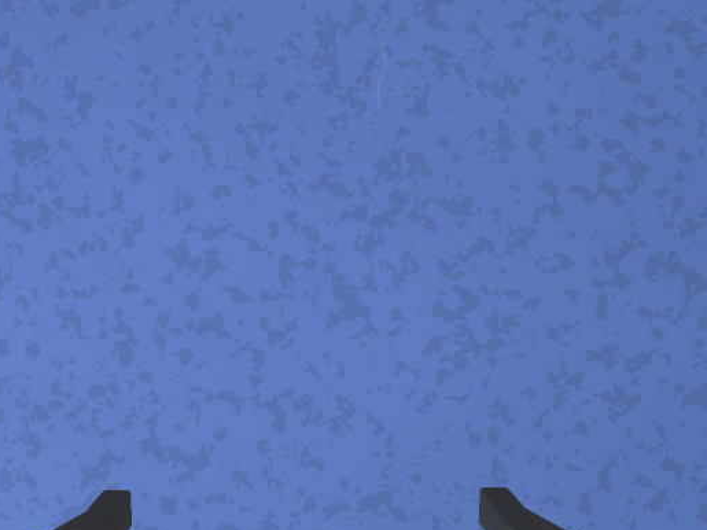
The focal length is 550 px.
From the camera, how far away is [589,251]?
7.40 inches

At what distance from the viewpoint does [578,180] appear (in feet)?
0.615

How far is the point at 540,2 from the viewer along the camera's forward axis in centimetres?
18.6

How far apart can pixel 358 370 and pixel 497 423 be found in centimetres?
4.9

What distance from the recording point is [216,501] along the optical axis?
0.180m

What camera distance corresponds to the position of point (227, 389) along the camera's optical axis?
0.180 meters

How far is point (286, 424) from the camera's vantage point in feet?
0.596

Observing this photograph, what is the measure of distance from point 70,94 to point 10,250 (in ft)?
0.182

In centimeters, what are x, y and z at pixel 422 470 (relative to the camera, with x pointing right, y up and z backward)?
(2.3, -6.9, -18.5)

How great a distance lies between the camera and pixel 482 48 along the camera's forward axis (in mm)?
184

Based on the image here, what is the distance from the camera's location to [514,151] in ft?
0.609

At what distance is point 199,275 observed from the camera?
17.9cm

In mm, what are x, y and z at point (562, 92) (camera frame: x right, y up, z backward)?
(66, 55, -187)

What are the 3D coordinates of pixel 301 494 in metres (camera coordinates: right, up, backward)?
(-0.018, -0.078, -0.182)
